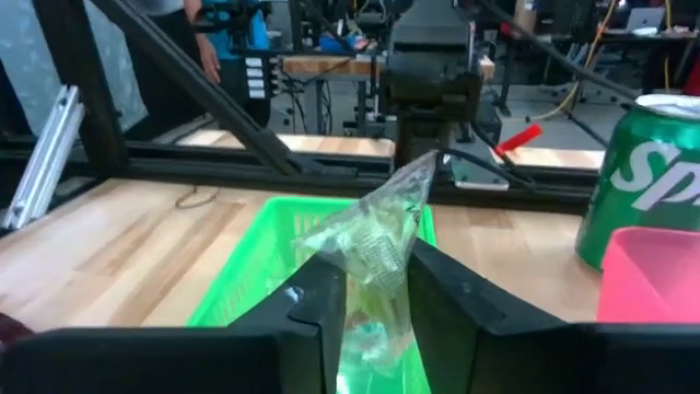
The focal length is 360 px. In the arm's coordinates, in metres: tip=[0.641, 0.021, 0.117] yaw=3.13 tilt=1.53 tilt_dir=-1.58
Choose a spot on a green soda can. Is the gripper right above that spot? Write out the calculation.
Green soda can: at (645, 196)
Spot straight below the gripper: (382, 255)
Offset right in the picture ≈ 0.172 m
Offset up in the picture ≈ 0.105 m
Picture right, in the arm's axes = (cos(yaw), sin(yaw)) = (cos(3.13), sin(3.13)) = (-1.000, 0.012)
Picture up, in the arm's axes = (-sin(yaw), cos(yaw)) = (-0.012, -1.000)
Move = offset right × picture right + offset up × picture up = 0.172 × (-1.000, 0.012) + 0.105 × (-0.012, -1.000) = (-0.173, -0.103) m
New position = tip + move = (0.641, 0.021) + (-0.173, -0.103) = (0.468, -0.082) m
Length of the move = √((-0.173)² + (-0.103)²) = 0.201 m
Lined up (within 0.02 m)? 0.201 ≥ 0.02, so no
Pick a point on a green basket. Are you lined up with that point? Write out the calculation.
Green basket: at (248, 279)
Spot straight below the gripper: (382, 255)
Offset right in the picture ≈ -0.066 m
Offset up in the picture ≈ 0.072 m (measured in the arm's xy plane; from this camera angle, the point appears below the landing spot)
Picture right, in the arm's axes = (cos(yaw), sin(yaw)) = (cos(3.13), sin(3.13)) = (-1.000, 0.012)
Picture up, in the arm's axes = (-sin(yaw), cos(yaw)) = (-0.012, -1.000)
Move = offset right × picture right + offset up × picture up = -0.066 × (-1.000, 0.012) + 0.072 × (-0.012, -1.000) = (0.065, -0.073) m
New position = tip + move = (0.641, 0.021) + (0.065, -0.073) = (0.706, -0.052) m
Length of the move = √(0.065² + (-0.073)²) = 0.098 m
Lined up (within 0.02 m)? 0.098 ≥ 0.02, so no
